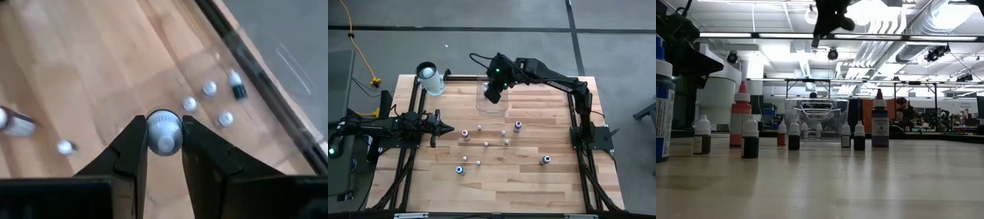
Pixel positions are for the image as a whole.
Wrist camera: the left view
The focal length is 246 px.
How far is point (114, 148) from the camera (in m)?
0.073
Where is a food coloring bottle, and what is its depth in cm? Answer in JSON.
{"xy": [162, 132], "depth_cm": 9.6}
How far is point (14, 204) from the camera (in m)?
0.036
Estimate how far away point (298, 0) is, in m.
1.449
